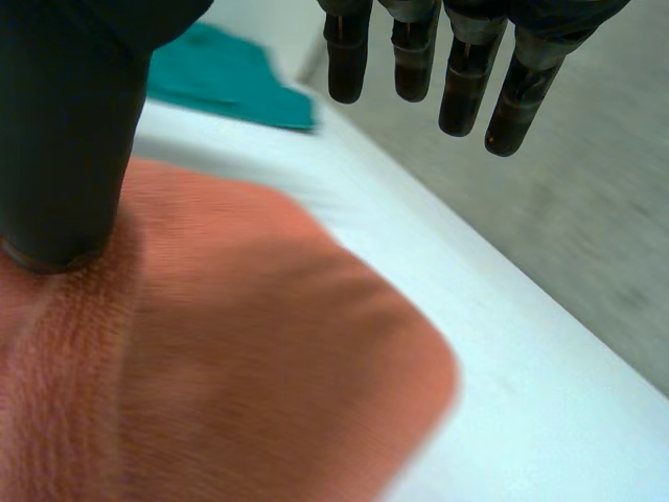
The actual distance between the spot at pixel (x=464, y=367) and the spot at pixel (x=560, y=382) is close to 0.139 m.
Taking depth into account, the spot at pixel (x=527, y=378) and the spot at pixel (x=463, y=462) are 0.156 m apart.
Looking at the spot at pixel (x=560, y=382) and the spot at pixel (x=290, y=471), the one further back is the spot at pixel (x=560, y=382).
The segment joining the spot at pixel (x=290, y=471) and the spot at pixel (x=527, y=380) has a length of 0.258 m.
